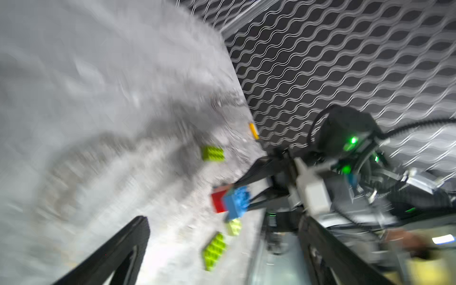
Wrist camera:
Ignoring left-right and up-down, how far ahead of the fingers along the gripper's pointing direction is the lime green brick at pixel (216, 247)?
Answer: 12.4 cm
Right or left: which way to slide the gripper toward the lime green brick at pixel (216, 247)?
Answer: left
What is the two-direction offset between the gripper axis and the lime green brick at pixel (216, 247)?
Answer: 1.7 cm to the left, 24.0 cm down
